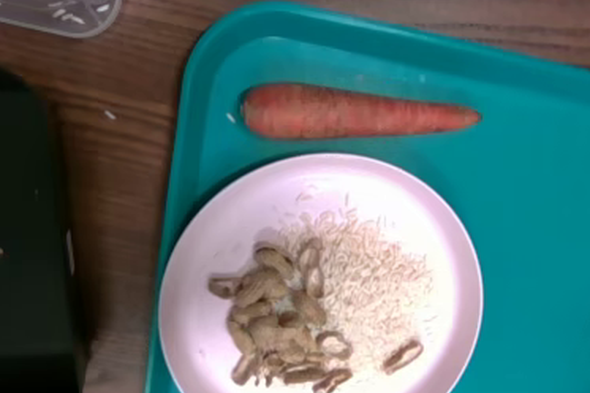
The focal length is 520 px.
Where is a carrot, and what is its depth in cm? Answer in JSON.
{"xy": [291, 110], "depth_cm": 25.4}
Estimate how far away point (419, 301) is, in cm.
31.1
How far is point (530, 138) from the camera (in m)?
0.301
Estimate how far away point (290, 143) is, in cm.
28.2
